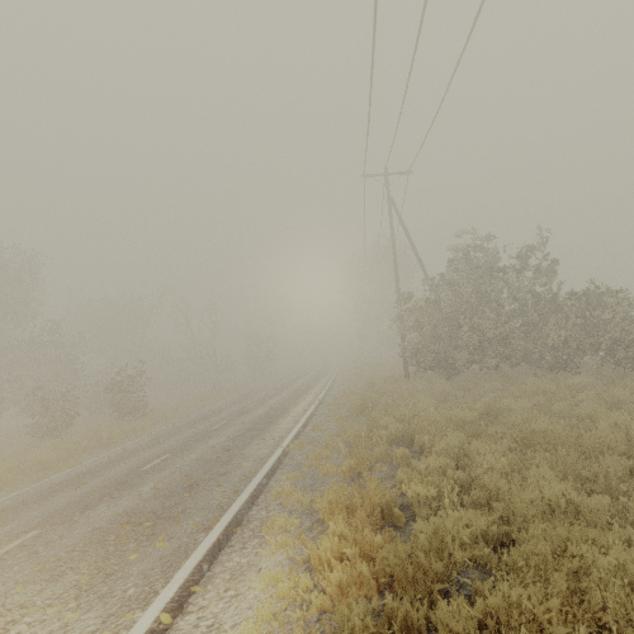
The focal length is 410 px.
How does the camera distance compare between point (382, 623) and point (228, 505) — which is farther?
point (228, 505)

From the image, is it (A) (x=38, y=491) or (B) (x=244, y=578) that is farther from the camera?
(A) (x=38, y=491)

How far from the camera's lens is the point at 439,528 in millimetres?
4358

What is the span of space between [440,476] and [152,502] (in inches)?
220

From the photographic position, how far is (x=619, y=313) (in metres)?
13.9

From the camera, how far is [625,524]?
463cm

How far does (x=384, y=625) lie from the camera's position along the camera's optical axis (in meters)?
3.47

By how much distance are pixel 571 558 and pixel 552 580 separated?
0.75 metres

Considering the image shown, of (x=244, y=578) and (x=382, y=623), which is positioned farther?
(x=244, y=578)

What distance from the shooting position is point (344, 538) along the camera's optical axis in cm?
518

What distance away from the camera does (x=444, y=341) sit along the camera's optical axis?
19.5 m

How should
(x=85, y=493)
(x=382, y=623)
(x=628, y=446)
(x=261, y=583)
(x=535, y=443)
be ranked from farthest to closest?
(x=85, y=493), (x=535, y=443), (x=628, y=446), (x=261, y=583), (x=382, y=623)

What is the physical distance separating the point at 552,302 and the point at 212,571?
15.1 metres

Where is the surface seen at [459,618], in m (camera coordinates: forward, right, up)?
(3.08, 1.15, -2.43)

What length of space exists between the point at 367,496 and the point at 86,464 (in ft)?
37.3

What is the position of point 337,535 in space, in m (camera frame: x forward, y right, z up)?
(5.19, 0.28, -2.91)

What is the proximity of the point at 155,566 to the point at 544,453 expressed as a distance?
22.5 ft

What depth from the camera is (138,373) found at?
2491 cm

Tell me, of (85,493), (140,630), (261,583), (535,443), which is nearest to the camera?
(140,630)

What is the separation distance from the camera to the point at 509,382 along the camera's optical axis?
15.0m

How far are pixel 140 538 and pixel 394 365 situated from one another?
1067 inches

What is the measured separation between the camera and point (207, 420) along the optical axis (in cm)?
1851
